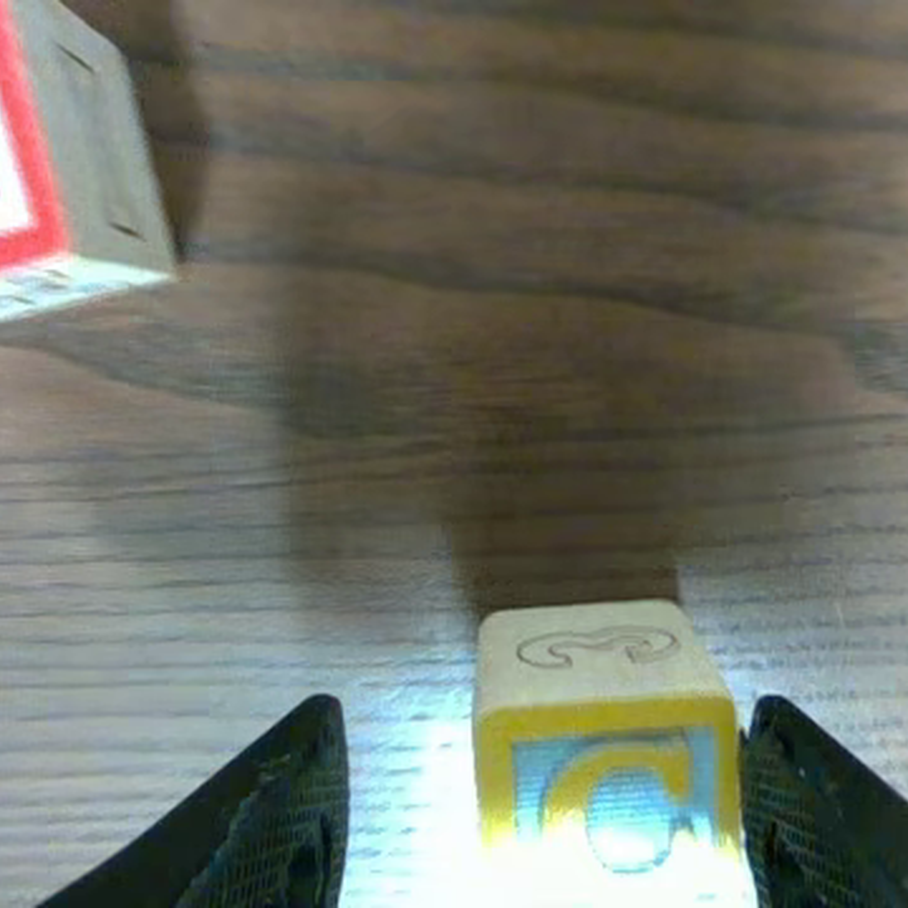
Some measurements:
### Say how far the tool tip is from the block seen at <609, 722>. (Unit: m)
0.012 m.

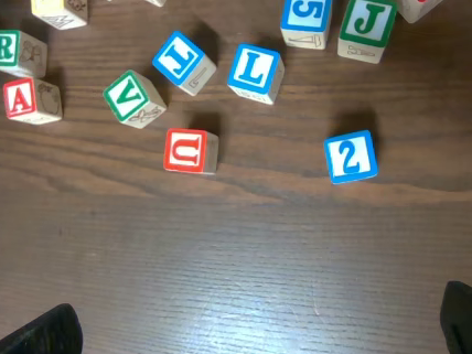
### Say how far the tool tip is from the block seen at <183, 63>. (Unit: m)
0.207 m.

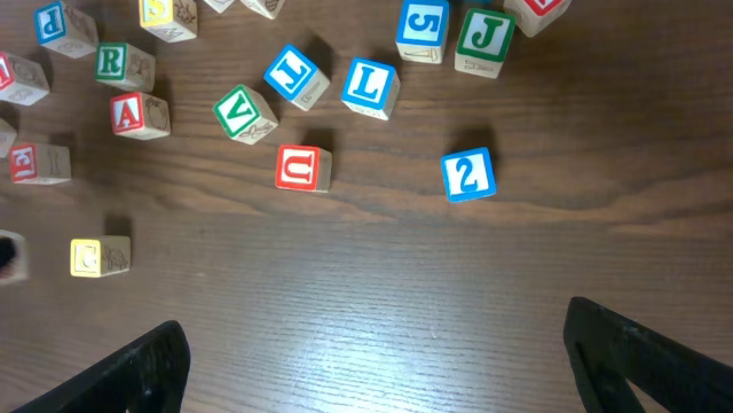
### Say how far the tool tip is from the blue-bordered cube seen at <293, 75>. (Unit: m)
0.209 m.

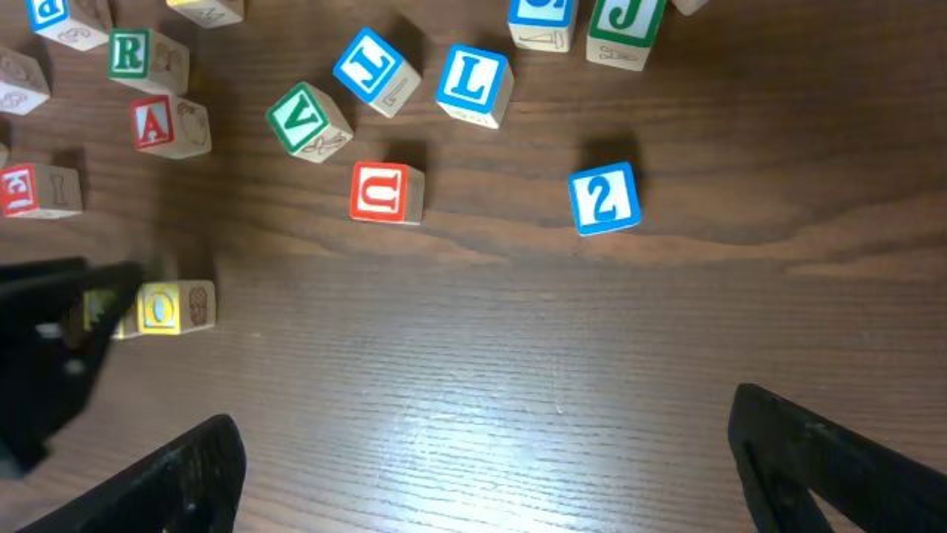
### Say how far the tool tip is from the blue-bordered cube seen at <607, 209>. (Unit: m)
0.158 m.

